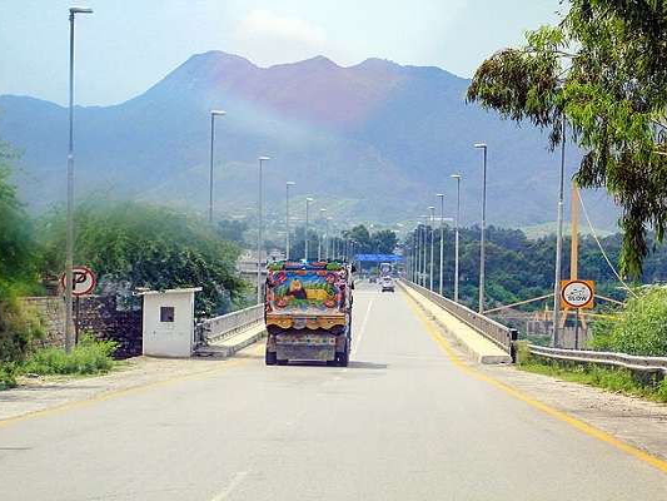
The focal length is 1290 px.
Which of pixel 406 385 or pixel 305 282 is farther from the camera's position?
pixel 305 282

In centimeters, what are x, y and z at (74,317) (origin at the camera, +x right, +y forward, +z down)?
(-952, 4752, 246)

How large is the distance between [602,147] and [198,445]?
8.57 metres

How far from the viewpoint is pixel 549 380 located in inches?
1419

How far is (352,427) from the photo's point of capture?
60.4 ft

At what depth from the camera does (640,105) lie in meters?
20.5

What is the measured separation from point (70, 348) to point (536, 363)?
17201 millimetres

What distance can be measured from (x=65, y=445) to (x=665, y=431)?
8.87 meters

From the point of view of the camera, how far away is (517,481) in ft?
41.0

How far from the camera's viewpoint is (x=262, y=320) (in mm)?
71472

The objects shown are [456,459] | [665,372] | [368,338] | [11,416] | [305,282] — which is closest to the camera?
[456,459]

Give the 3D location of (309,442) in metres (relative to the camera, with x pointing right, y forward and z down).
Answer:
(-0.30, 16.07, 2.39)

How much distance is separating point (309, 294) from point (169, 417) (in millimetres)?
21336

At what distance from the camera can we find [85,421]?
18639 mm

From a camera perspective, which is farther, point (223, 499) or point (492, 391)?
point (492, 391)

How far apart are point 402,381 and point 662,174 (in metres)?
15.2

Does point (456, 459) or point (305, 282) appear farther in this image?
point (305, 282)

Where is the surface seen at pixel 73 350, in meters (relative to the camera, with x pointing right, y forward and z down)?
(-7.28, 36.15, 2.78)

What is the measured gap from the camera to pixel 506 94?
76.1 ft

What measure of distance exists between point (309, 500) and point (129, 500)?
1534 millimetres

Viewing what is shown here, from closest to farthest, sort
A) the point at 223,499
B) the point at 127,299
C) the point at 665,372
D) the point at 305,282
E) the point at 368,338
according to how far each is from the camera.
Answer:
the point at 223,499
the point at 665,372
the point at 305,282
the point at 127,299
the point at 368,338

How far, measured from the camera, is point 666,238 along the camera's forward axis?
21.7 m

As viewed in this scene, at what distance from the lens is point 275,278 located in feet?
133
